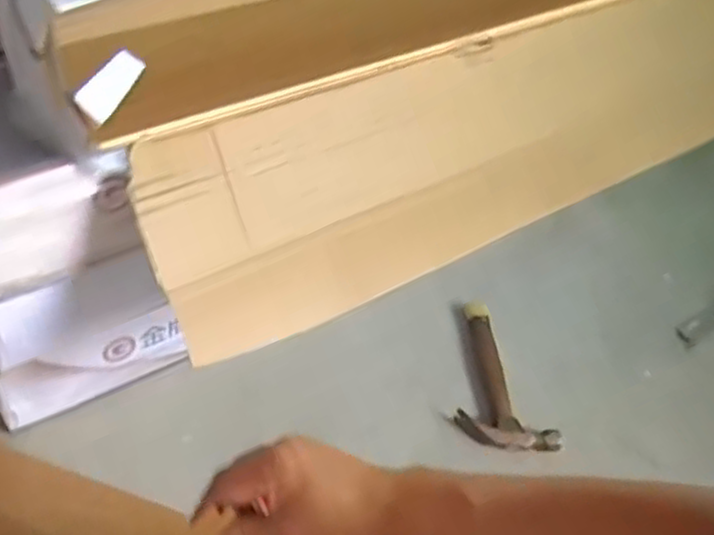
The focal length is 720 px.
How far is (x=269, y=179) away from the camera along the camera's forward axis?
84.2 cm

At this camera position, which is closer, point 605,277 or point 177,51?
point 177,51

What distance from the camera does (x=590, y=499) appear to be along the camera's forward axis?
46.5cm

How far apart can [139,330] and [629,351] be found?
81.1 cm

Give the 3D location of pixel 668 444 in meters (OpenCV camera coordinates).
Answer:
(0.473, 0.275, 1.166)

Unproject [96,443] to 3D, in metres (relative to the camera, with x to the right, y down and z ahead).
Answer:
(-0.374, 0.253, 0.994)

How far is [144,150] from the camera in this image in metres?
0.76

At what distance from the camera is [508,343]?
1215 millimetres

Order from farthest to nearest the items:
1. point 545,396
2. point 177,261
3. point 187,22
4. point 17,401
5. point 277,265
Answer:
1. point 545,396
2. point 187,22
3. point 17,401
4. point 277,265
5. point 177,261

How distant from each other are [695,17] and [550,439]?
0.70m

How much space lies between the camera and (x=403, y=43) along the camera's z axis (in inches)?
53.20

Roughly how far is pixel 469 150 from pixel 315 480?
0.67 m

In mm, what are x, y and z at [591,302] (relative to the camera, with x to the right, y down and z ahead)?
(399, 63, 1306)

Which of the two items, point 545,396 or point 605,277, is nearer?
point 545,396

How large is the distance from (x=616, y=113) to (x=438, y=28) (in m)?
0.34

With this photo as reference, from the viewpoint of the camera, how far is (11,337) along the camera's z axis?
0.86m

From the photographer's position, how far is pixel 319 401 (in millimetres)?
1057

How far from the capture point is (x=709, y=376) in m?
1.26

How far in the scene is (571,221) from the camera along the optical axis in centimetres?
134.2

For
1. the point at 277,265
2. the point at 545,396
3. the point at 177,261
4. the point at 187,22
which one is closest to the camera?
the point at 177,261

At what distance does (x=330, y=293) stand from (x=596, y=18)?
0.62 m

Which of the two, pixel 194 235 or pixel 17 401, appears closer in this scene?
pixel 194 235

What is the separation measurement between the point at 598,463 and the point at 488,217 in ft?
1.33
